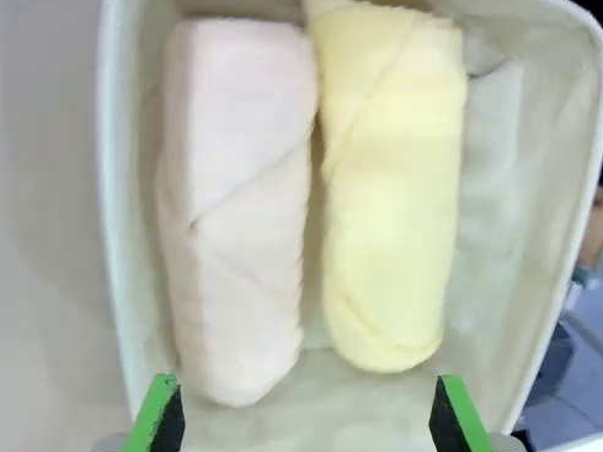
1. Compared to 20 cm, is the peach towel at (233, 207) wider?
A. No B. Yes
A. No
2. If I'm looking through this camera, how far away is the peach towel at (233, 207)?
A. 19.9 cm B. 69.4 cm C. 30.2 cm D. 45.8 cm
A. 19.9 cm
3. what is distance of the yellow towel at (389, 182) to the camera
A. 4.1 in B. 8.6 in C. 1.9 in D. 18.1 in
B. 8.6 in
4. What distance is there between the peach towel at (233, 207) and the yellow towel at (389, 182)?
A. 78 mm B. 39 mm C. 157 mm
A. 78 mm
